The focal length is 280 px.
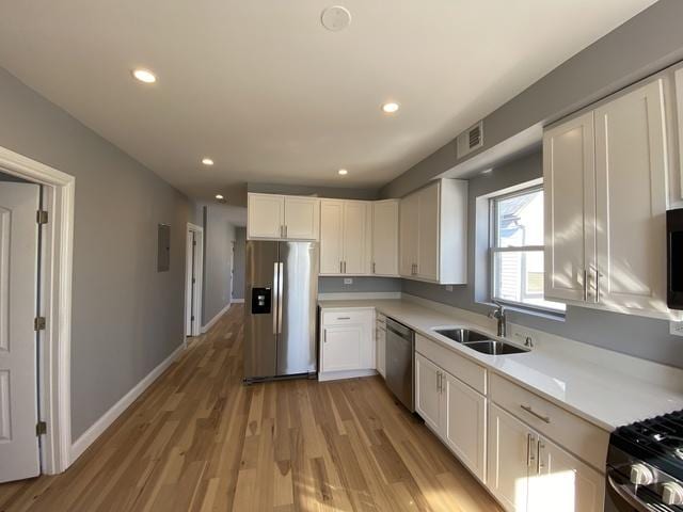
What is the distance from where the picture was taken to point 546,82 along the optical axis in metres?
1.60

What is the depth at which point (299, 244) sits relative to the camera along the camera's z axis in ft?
11.5

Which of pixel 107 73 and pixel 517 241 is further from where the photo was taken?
pixel 517 241

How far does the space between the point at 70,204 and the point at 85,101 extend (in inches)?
28.1

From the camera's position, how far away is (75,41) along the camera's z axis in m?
1.37

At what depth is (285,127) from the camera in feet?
7.47

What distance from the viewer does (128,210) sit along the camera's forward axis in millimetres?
2865

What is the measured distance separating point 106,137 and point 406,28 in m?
2.62

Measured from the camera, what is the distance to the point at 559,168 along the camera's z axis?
158 centimetres

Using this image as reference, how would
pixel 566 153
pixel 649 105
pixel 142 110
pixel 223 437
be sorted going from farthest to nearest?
pixel 223 437, pixel 142 110, pixel 566 153, pixel 649 105

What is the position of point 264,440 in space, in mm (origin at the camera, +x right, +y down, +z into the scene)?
(-647, 1540, 2355)

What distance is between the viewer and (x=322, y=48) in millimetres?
1410

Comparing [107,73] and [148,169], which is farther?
[148,169]

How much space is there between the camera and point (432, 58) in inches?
58.1

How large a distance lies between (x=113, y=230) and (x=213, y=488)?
2.30 m

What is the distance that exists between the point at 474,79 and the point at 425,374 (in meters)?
2.24

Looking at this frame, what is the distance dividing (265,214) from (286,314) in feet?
4.29

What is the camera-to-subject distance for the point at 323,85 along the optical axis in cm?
172

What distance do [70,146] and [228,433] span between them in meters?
2.58

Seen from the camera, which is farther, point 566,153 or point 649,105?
point 566,153

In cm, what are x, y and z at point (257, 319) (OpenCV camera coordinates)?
(-102, 77, 342)

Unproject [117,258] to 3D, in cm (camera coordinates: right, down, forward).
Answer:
(-214, 3, 269)

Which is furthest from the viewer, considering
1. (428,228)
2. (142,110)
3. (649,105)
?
(428,228)
